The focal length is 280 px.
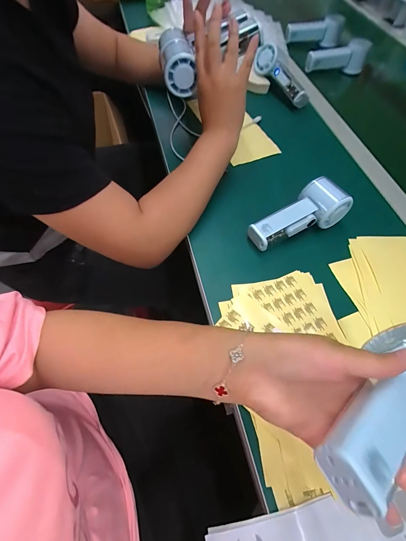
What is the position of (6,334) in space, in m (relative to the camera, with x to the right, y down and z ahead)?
(-0.164, 0.053, 0.230)

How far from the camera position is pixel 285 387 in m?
0.192

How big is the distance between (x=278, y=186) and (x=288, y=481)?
0.412 meters

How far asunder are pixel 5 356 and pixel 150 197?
0.247 meters

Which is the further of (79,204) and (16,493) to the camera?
(79,204)

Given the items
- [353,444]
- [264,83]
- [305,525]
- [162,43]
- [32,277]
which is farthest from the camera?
[264,83]

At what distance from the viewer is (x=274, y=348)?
0.627ft

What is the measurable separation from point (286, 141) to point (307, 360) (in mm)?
479

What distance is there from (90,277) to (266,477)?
17.73 inches

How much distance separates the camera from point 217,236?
1.359ft

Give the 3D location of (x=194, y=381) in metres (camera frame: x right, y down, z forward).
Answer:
(-0.007, 0.084, 0.208)

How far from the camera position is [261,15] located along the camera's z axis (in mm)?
715

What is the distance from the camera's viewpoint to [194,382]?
0.686 ft

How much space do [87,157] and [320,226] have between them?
1.093 feet

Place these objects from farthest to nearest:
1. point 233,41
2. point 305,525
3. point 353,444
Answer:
point 233,41, point 305,525, point 353,444

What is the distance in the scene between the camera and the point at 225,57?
0.385 m

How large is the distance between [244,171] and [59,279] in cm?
40.9

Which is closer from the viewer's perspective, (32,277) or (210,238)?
(210,238)

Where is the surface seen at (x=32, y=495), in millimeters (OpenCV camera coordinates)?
(-106, 141, 172)

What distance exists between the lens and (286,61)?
1.926ft

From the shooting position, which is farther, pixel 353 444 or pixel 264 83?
pixel 264 83

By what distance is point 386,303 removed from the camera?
1.217 feet

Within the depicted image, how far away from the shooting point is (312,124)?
56.1 cm
